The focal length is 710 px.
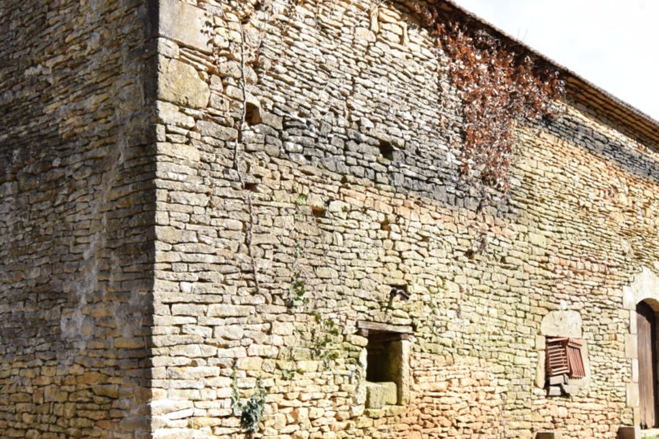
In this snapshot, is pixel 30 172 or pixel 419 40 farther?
pixel 419 40

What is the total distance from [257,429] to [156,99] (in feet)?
9.22

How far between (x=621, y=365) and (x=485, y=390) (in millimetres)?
3526

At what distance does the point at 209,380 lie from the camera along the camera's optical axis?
555 cm

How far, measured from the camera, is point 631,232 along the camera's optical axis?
1153cm

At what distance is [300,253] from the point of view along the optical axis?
6497mm

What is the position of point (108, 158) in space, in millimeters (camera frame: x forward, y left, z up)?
(5979, 1848, 501)

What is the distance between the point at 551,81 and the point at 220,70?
5.80 meters

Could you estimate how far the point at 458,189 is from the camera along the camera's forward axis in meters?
8.46

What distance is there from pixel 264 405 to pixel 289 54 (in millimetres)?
3281

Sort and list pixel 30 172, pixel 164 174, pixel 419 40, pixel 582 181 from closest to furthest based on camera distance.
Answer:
pixel 164 174
pixel 30 172
pixel 419 40
pixel 582 181

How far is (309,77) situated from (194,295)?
2.57 m

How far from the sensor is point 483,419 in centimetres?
819

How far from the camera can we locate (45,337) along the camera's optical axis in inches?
245

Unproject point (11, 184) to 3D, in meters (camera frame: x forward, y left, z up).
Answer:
(6.96, 3.10, 0.33)

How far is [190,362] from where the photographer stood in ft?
17.9

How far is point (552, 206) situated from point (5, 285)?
7.05 metres

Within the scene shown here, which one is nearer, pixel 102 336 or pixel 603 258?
pixel 102 336

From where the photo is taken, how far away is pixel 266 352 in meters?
6.04

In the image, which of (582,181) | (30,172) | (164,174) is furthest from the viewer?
(582,181)

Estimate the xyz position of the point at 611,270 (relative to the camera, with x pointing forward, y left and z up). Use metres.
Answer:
(10.90, -4.39, -0.80)

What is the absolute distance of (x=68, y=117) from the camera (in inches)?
256

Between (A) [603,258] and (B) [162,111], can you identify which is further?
(A) [603,258]
